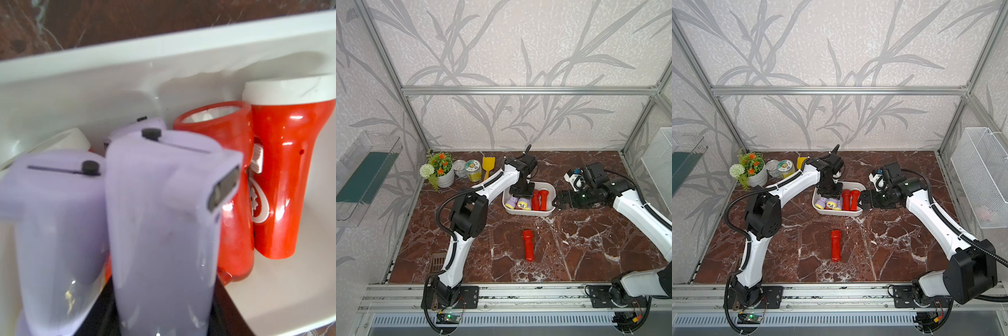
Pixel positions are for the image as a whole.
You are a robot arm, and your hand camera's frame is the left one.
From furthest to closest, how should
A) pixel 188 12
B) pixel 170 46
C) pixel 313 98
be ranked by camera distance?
pixel 188 12
pixel 313 98
pixel 170 46

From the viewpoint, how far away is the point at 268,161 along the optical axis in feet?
0.39

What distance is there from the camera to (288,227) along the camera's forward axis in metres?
0.13

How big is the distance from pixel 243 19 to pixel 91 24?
0.10 m

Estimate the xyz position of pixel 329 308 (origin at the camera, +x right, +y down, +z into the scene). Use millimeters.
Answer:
(107, 87, 126)

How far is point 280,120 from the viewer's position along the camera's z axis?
10.3cm

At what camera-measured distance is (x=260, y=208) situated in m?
0.13

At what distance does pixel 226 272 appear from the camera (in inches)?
5.44

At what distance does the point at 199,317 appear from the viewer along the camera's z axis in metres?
0.06

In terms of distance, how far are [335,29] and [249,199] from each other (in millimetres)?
89

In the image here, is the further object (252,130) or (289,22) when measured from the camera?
(252,130)

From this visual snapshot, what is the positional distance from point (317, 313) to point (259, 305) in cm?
3.5

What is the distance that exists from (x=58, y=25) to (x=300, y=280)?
0.750ft

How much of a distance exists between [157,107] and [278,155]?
0.08 meters

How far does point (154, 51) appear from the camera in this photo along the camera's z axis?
0.201 feet

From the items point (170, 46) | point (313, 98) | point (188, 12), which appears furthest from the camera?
point (188, 12)

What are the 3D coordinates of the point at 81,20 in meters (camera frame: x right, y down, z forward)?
(-0.051, -0.081, 0.109)

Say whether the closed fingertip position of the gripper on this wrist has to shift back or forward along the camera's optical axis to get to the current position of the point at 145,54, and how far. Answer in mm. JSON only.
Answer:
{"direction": "back", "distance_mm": 34}

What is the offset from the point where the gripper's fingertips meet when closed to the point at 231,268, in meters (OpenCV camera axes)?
(0.047, 0.018, 0.042)

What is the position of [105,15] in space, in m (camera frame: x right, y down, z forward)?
(-0.037, -0.084, 0.110)

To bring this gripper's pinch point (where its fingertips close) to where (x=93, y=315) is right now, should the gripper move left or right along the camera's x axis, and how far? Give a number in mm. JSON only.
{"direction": "left", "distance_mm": 23}

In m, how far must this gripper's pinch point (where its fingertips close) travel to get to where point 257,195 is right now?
0.08

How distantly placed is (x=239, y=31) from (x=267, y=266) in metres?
0.16

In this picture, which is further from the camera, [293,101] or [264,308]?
[264,308]

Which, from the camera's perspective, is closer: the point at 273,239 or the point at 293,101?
the point at 293,101

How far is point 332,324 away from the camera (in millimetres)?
246

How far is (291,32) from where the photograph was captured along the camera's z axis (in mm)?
68
